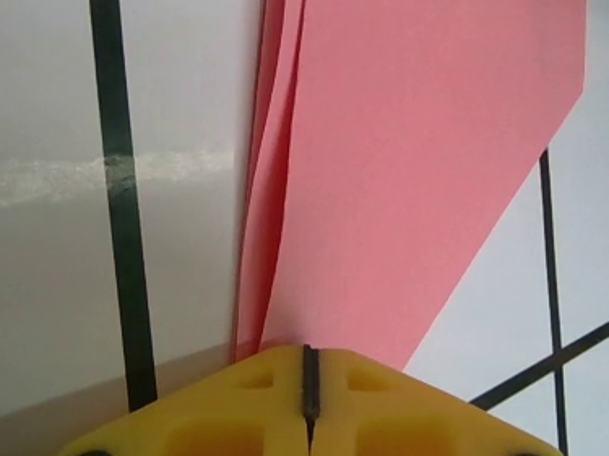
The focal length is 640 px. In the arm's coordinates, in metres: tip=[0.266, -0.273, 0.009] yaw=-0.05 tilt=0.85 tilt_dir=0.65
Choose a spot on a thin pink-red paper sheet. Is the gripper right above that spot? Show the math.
Thin pink-red paper sheet: at (424, 86)
Where the gripper would land: (289, 374)
Gap right in the image ≈ 0.031 m
Gap up in the image ≈ 0.047 m
Image right, in the arm's axes = (cos(yaw), sin(yaw)) = (cos(-0.05), sin(-0.05)) = (0.999, -0.050)
Image up, in the arm's axes = (-sin(yaw), cos(yaw)) = (0.050, 0.999)
Move = gap right × image right + gap up × image up = 0.031 × (0.999, -0.050) + 0.047 × (0.050, 0.999) = (0.033, 0.045) m
Target = tip + move = (0.266, -0.273) + (0.033, 0.045) = (0.299, -0.228) m
Distance to move = √(0.033² + 0.045²) = 0.056 m
Lined up (within 0.02 m)? 0.056 ≥ 0.02, so no
